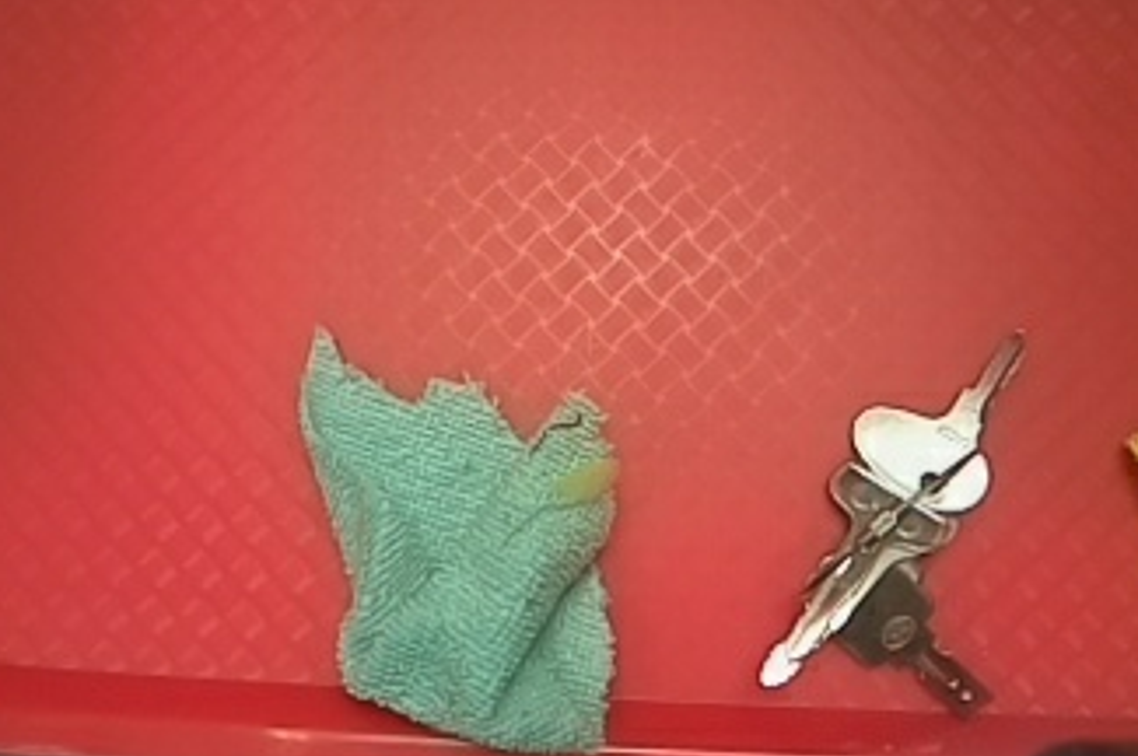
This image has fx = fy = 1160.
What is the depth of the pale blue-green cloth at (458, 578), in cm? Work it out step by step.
Real span ≈ 8.4 cm
Opposite edges: (458, 383), (458, 736)
Span in the image = 736 - 383 = 353 px
Depth = focal length * real span / span in the image = 1160 * 8.4 / 353 = 27.6 cm
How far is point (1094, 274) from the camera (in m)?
0.288
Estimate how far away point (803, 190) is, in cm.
29.2
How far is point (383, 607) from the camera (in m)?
0.267
